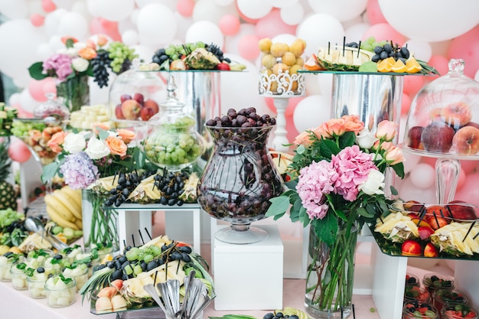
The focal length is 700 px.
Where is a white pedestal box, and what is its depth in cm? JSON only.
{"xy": [249, 274], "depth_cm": 197.7}
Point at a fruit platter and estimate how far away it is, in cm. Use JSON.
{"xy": [367, 60], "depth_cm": 205.7}
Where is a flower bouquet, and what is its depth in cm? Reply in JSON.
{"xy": [83, 67], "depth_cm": 284.9}
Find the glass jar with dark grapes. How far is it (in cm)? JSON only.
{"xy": [239, 174], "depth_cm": 192.8}
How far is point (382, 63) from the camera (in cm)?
200.1
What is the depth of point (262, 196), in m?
1.94
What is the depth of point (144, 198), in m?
2.11
